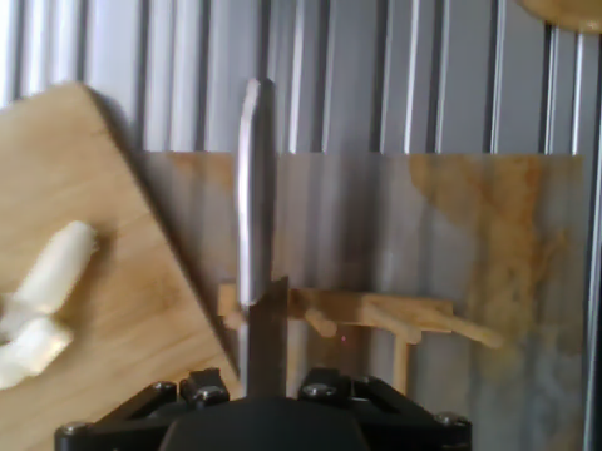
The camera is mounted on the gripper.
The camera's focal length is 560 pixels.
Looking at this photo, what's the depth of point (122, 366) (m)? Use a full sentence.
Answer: Relative to the camera, point (122, 366) sits at a depth of 0.355m.
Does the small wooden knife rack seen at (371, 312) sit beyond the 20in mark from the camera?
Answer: No
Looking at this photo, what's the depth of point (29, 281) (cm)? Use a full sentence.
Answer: The distance between the lens and point (29, 281) is 33.3cm.
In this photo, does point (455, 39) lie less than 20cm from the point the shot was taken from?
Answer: No
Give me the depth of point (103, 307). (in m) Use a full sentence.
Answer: Seen from the camera, point (103, 307) lies at a depth of 0.353m.
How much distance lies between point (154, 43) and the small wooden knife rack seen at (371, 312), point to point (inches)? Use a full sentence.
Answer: The estimated distance from the small wooden knife rack seen at (371, 312) to point (154, 43) is 9.0in.
